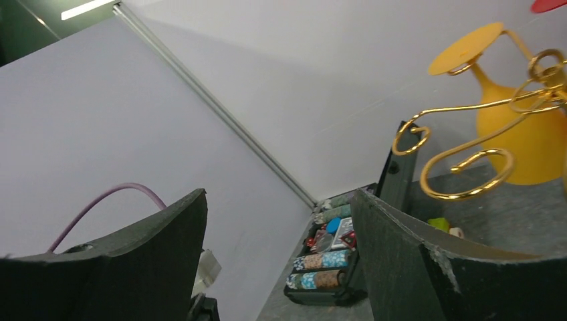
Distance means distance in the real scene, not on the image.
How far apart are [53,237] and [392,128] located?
2.820ft

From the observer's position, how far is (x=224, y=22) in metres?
0.77

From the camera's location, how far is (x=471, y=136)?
25.03 inches

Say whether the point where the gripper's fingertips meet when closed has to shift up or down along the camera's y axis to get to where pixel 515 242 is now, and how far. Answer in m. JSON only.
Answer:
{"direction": "down", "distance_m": 0.114}

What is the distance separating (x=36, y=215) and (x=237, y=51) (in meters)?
0.64

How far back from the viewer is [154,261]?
0.283ft

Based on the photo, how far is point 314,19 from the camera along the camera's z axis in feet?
2.10

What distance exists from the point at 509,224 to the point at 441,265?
0.56m

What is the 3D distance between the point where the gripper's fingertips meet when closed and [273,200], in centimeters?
90.7

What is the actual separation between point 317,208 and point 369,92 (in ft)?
1.64

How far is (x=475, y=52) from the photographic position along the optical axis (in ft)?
0.91

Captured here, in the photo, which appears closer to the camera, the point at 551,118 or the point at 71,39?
the point at 551,118

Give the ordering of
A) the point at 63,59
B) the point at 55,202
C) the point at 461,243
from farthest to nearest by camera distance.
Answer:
1. the point at 63,59
2. the point at 55,202
3. the point at 461,243

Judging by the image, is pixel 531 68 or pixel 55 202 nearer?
pixel 531 68

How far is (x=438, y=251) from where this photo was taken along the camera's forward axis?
0.07 m

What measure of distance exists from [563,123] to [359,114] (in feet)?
1.55

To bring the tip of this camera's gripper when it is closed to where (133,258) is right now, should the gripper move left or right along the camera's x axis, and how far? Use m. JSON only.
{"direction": "left", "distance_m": 0.037}

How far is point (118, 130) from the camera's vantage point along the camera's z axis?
81.6 cm

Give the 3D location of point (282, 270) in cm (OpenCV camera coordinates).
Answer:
(0.1, 37.6, 99.7)

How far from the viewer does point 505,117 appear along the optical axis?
0.980 feet

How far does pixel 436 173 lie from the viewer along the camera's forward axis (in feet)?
2.40

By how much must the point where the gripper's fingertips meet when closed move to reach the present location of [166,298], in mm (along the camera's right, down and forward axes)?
(-37, 28, -55)

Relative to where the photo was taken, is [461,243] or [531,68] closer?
[461,243]

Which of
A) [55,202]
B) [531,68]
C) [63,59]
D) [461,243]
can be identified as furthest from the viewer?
[63,59]

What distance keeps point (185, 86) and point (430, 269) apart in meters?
1.00

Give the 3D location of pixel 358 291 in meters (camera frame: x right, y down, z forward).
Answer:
(0.153, 0.260, 0.574)

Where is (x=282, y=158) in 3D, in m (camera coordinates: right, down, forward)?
(0.001, -0.012, 1.038)
